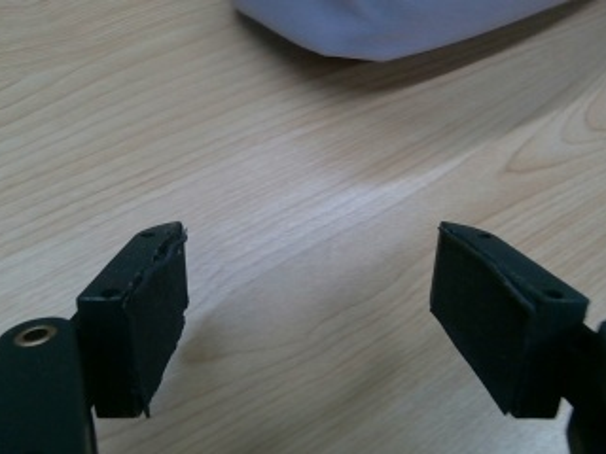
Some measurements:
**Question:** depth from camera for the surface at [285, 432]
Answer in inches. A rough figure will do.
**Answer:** about 4 in

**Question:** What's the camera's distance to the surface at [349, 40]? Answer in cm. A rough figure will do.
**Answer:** about 14 cm

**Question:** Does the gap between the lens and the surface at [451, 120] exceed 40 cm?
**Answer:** no

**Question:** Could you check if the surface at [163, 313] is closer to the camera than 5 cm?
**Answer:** no

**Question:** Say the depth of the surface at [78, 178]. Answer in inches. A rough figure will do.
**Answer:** about 5 in

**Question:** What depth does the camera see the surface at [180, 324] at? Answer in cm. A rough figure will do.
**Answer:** about 9 cm

